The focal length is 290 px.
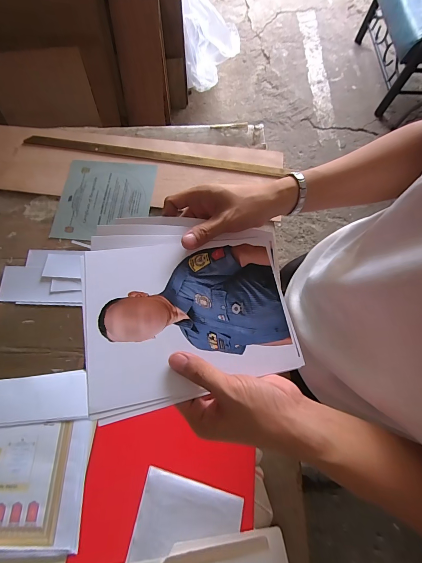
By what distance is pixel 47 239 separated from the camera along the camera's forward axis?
0.627 metres

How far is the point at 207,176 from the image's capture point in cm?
66.9

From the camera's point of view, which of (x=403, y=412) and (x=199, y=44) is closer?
(x=403, y=412)

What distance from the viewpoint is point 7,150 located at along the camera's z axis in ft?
2.237

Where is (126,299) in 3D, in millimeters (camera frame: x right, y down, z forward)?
(-84, 15, 283)

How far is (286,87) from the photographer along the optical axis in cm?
172.0

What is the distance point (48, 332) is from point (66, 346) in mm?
48

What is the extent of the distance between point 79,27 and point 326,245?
135.4 cm

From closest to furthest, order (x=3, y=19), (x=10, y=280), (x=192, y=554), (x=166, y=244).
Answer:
(x=166, y=244) < (x=192, y=554) < (x=10, y=280) < (x=3, y=19)

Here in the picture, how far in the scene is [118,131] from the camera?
2.317 ft

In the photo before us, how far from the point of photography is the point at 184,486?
48.7 cm

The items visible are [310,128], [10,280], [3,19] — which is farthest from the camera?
[310,128]

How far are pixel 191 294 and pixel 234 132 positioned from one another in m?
0.572

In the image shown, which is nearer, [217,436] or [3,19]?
[217,436]

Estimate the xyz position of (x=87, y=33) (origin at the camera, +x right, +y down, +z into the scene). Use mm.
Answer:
(-532, -1063, 1056)

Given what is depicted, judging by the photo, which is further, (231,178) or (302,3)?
(302,3)

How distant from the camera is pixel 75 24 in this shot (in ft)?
3.341

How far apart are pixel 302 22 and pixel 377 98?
0.873m

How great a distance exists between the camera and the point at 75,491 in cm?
48.6

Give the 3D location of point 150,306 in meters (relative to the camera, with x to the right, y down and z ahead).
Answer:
(-0.062, 0.022, 0.287)

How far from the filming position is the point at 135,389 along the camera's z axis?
267 mm

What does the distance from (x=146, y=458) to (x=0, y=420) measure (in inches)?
10.41

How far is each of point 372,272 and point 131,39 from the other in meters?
1.484
